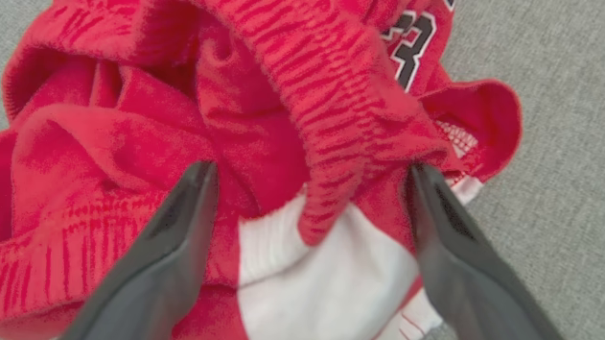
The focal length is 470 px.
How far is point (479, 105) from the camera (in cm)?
15.2
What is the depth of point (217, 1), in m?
0.090
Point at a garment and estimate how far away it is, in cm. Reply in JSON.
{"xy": [253, 10], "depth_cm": 8.9}
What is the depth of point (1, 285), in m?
0.096
